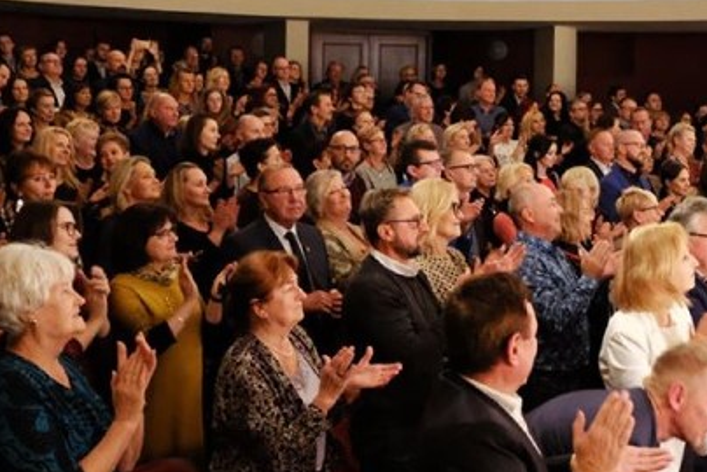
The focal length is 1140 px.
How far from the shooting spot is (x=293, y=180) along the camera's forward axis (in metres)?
4.05

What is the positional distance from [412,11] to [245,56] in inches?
80.5

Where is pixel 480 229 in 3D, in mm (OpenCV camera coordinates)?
(596, -29, 5354)

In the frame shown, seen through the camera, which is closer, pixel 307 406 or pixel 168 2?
pixel 307 406

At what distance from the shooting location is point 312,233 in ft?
13.7

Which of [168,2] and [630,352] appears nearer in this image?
[630,352]

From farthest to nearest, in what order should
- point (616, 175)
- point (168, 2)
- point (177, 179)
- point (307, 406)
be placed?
point (168, 2) > point (616, 175) > point (177, 179) > point (307, 406)

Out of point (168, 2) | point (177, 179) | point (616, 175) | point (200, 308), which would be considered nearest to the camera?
point (200, 308)

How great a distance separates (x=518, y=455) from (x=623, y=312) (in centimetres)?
108

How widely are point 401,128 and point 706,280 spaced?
450cm

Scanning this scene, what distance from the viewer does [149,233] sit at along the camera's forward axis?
11.3ft

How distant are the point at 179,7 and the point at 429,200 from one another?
311 inches

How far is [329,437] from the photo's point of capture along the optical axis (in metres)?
3.57

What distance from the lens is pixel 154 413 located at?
3374 mm

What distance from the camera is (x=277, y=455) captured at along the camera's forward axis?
8.99ft

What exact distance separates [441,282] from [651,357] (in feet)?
3.07

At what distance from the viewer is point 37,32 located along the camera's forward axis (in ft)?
40.2

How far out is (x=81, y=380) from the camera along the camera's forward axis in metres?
2.54

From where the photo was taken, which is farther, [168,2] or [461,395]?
[168,2]

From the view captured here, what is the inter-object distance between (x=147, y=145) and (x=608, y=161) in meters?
2.63

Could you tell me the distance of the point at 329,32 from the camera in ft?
43.4

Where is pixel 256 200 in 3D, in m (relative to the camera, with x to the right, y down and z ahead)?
(-0.38, -0.15, 4.60)

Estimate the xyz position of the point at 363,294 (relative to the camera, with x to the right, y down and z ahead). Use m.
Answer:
(0.03, 0.16, 3.27)
